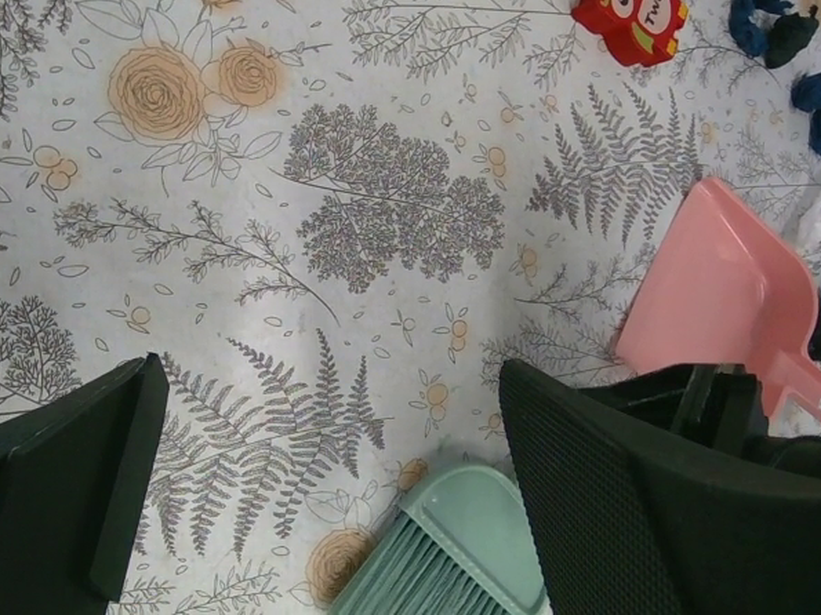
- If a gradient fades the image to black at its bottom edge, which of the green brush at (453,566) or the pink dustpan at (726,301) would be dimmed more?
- the green brush
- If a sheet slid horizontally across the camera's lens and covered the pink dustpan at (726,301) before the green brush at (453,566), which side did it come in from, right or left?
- right
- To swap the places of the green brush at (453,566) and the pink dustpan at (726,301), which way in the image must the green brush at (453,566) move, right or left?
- right
